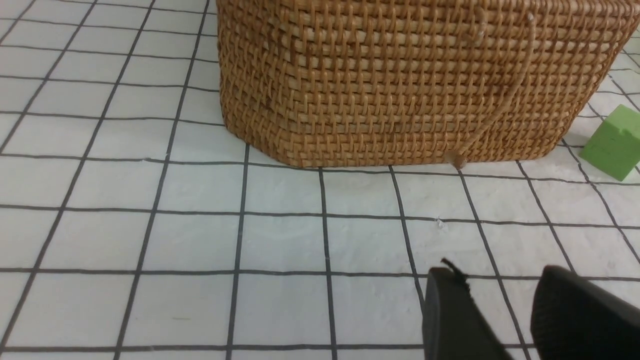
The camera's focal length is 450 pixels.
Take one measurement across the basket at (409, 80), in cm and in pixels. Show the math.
True span: about 23.5 cm
Edge pixels: (219, 84), (599, 84)
Apparent span = 599 - 219 = 380 px
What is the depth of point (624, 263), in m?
0.266
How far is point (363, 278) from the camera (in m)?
0.235
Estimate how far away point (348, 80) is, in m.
0.245
